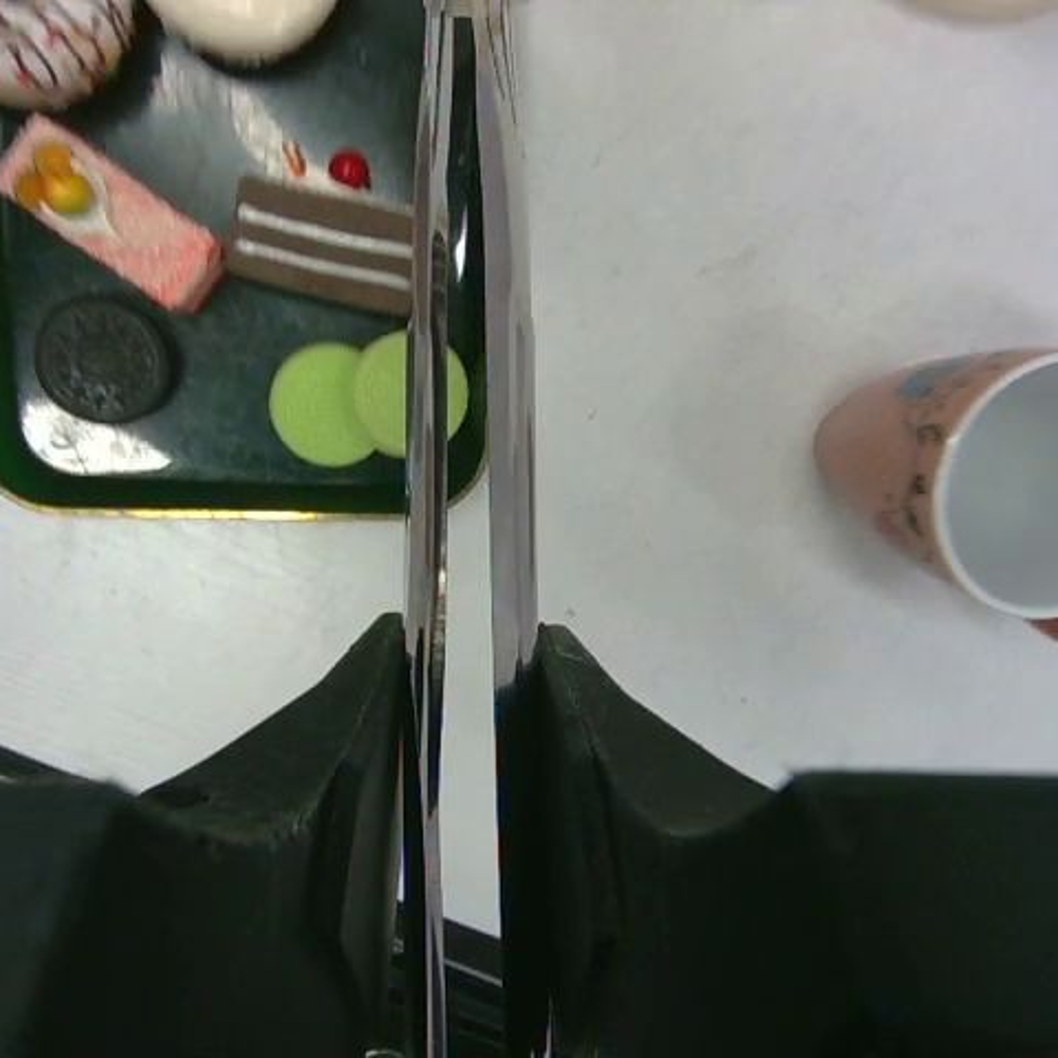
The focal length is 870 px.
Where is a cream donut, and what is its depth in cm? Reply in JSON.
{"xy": [20, 54], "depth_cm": 25.4}
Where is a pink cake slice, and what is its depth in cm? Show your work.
Pixel: (124, 225)
Edges: (86, 252), (136, 182)
Apparent size = √((136 - 86)² + (252 - 182)²) = 86 px
True size ≈ 2.7 cm
Distance from the camera = focal length × true size / apparent size = 870 × 2.7 / 86 = 27.3 cm
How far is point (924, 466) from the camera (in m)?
0.257
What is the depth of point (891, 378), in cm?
32.2
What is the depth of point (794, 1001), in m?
0.037
